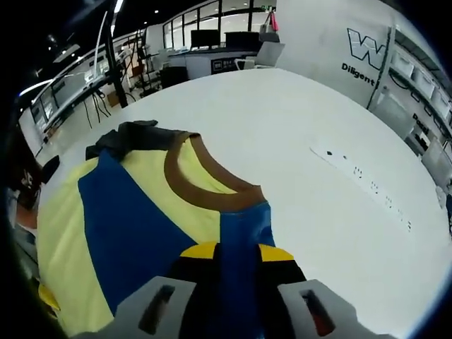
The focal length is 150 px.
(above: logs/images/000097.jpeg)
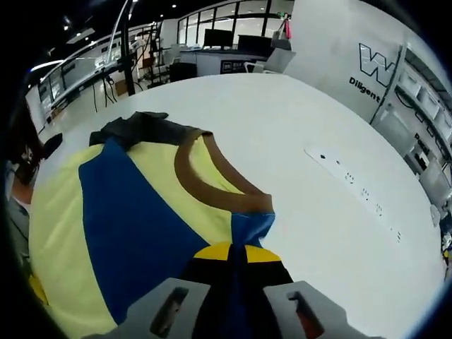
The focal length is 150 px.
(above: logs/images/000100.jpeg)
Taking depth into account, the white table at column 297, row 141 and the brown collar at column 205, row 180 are 7 in apart.
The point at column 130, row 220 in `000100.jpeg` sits 4 in from the camera.
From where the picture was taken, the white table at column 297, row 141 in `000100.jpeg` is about 9 in away.
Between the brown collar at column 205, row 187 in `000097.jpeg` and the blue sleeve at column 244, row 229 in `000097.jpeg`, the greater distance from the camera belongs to the brown collar.
